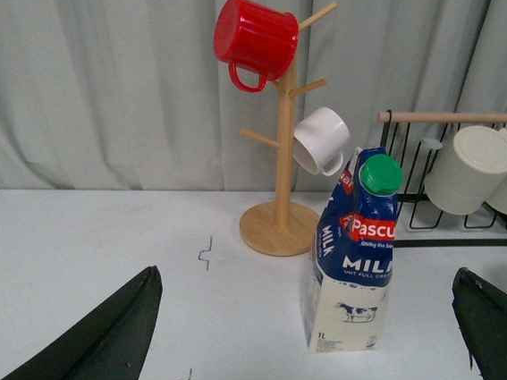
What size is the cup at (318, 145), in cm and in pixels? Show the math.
Physical span ≈ 8.9 cm
Edge pixels: (311, 172), (328, 108)
Apparent span = √((328 - 311)² + (172 - 108)²) = 66 px
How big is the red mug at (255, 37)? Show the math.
Physical span ≈ 8.4 cm
Edge pixels: (239, 88), (265, 7)
Apparent span = √((265 - 239)² + (88 - 7)²) = 85 px
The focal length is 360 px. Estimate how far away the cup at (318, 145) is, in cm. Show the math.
Depth = focal length × physical span / apparent span = 360 × 8.9 / 66 = 48.5 cm
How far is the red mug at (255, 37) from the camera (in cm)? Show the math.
Depth = focal length × physical span / apparent span = 360 × 8.4 / 85 = 35.6 cm
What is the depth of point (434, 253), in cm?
50.3
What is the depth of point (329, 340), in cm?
34.4
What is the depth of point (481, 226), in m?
0.541
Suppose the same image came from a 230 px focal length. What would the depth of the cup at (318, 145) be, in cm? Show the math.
Depth = focal length × physical span / apparent span = 230 × 8.9 / 66 = 31.0 cm
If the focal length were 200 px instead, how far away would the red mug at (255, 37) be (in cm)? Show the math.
Depth = focal length × physical span / apparent span = 200 × 8.4 / 85 = 19.8 cm
